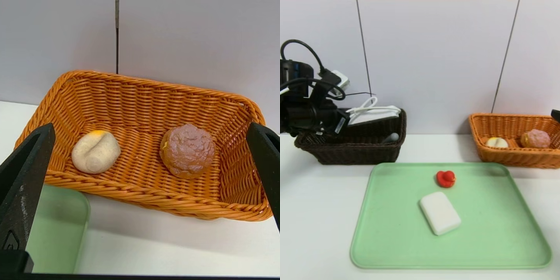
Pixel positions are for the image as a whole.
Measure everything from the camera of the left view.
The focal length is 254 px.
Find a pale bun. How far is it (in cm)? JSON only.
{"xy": [95, 151], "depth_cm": 33.7}
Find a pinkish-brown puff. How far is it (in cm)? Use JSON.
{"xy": [188, 149], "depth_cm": 32.6}
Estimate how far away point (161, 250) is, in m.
0.315
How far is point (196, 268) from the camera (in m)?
0.303
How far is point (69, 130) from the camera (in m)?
0.386
